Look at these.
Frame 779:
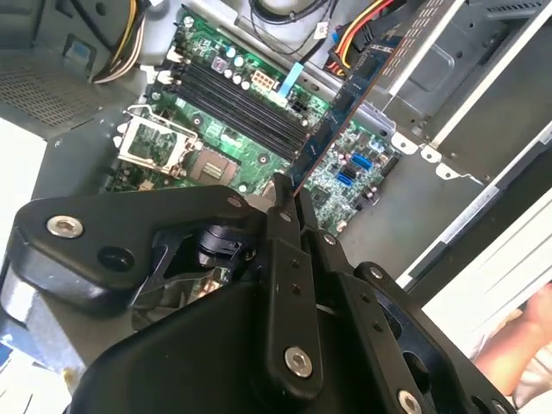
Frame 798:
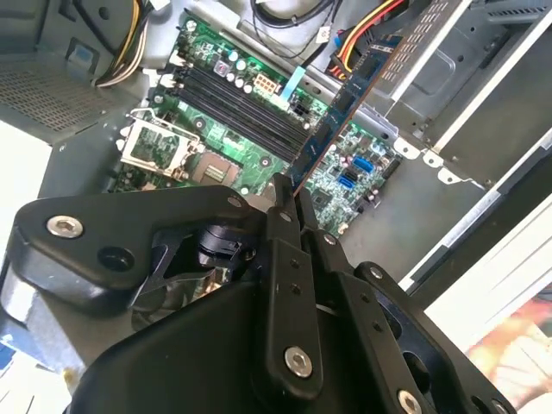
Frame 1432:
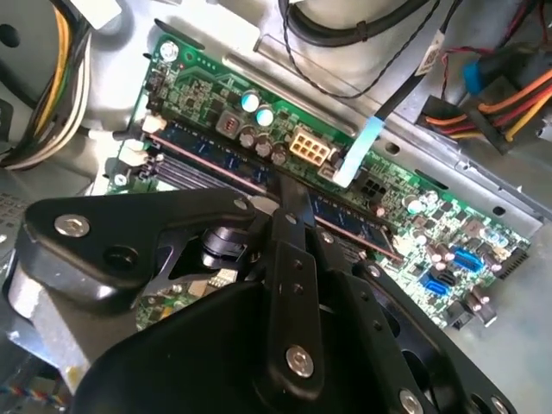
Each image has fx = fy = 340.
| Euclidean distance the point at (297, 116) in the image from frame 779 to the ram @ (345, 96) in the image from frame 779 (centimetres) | 18.5 |
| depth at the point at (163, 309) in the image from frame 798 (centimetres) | 30.5 |
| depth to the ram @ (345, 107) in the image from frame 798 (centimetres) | 14.2 |
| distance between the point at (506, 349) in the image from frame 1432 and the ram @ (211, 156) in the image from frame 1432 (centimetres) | 20.4 |
